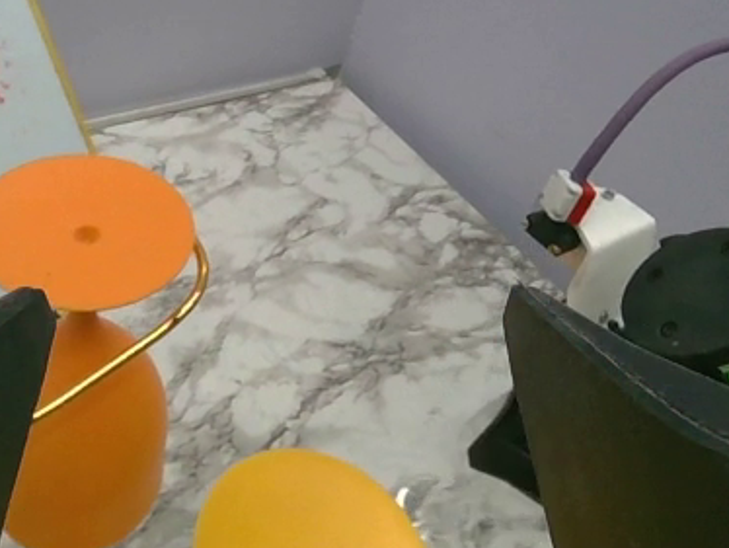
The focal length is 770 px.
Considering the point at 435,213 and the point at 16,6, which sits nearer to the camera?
the point at 16,6

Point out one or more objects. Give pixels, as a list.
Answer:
- orange glass (82, 234)

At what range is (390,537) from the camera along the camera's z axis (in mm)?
239

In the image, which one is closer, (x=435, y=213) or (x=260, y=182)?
(x=260, y=182)

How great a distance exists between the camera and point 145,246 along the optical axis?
0.845 ft

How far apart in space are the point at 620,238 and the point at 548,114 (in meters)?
0.53

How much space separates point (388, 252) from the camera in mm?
816

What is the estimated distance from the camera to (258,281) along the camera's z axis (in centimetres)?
72.8

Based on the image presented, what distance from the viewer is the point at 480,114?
0.92 meters

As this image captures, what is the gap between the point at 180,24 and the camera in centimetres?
80.3

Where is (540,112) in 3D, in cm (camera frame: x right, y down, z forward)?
(19.7, -18.2, 85.7)

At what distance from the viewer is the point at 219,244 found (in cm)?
74.5

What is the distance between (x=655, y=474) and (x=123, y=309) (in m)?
0.61

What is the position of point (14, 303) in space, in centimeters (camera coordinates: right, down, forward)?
(-6.2, 0.5, 13.2)

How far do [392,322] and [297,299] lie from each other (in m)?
0.10

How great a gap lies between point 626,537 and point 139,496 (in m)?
0.29

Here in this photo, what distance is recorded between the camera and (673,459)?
86mm

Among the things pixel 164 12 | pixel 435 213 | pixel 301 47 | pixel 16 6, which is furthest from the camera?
pixel 301 47
